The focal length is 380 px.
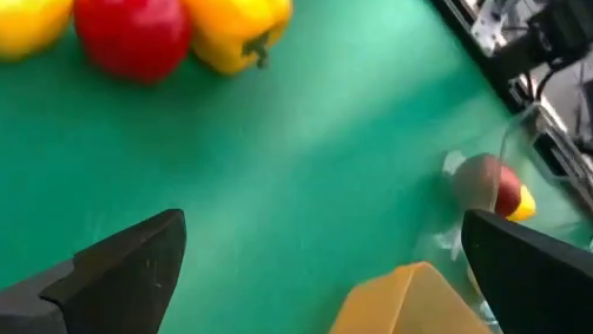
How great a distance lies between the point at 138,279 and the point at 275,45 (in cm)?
30.6

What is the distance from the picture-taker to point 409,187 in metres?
0.402

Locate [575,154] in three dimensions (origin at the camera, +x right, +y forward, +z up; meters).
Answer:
(0.471, 0.639, 0.022)

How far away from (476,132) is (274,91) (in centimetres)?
33.6

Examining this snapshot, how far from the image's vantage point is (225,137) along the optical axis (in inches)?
11.43

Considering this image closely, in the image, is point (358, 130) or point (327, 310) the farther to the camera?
point (358, 130)

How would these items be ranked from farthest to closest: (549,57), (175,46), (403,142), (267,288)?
1. (549,57)
2. (403,142)
3. (267,288)
4. (175,46)

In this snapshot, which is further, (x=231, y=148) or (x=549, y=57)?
(x=549, y=57)

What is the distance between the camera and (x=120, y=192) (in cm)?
23.4

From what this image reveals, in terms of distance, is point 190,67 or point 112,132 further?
point 190,67

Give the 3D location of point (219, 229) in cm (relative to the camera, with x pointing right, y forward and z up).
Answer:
(-5.3, 26.4, -4.3)

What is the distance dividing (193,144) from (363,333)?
172mm

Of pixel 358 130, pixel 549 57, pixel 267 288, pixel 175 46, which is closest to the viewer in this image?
pixel 175 46

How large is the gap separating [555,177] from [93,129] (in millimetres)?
702

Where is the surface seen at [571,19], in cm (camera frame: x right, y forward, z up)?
(36.7, 50.5, 19.7)

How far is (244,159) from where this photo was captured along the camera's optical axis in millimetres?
294

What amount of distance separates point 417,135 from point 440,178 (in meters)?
0.056

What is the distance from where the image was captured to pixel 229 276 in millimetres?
256

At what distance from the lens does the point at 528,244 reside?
3.25 inches

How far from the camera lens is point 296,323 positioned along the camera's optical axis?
0.274m

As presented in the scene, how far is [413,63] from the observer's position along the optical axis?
492mm

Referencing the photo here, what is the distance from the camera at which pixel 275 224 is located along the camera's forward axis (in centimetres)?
29.1

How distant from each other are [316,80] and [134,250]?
0.314 metres
